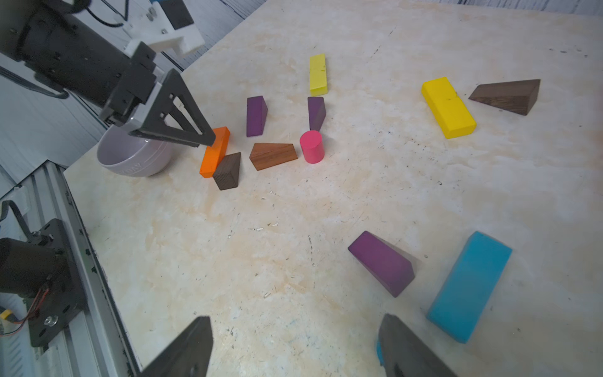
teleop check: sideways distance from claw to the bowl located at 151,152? About 22.1 cm left, I think.
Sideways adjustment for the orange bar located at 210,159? Maybe 14.1 cm left.
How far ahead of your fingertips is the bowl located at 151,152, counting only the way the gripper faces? Something like 24.8 cm.
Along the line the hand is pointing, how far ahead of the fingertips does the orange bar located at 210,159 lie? Around 26.3 cm to go.
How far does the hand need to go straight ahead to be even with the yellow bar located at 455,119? About 20.7 cm along the axis.
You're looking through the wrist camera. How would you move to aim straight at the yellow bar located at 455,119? About 18.8 cm right and 5.5 cm up.
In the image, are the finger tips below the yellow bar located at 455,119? Yes.
